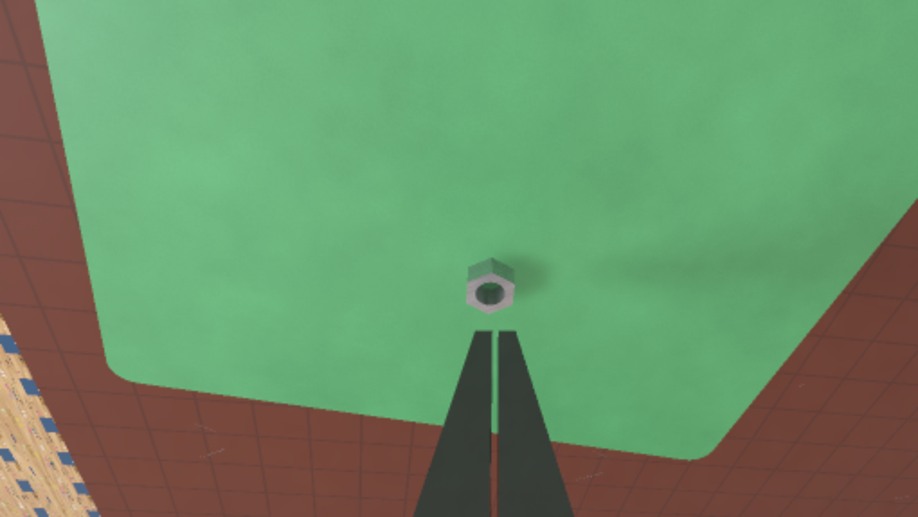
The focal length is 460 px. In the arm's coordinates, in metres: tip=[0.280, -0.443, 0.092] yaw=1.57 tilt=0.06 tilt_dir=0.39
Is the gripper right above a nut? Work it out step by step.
Nut: pixel (490, 294)
Spot straight below the gripper: (494, 278)
Gap right in the picture ≈ -0.002 m
Gap up in the picture ≈ -0.006 m
Picture right, in the arm's axes = (cos(yaw), sin(yaw)) = (cos(1.57), sin(1.57)) = (0.001, 1.000)
Picture up, in the arm's axes = (-sin(yaw), cos(yaw)) = (-1.000, 0.001)
Move = gap right · picture right + gap up · picture up = -0.002 · (0.001, 1.000) + (-0.006) · (-1.000, 0.001) = (0.006, -0.002) m
Target = tip + move = (0.280, -0.443) + (0.006, -0.002) = (0.286, -0.445) m
Distance to move = √(0.006² + (-0.002)²) = 0.006 m
Lined up (within 0.02 m)? 0.006 < 0.02, so yes
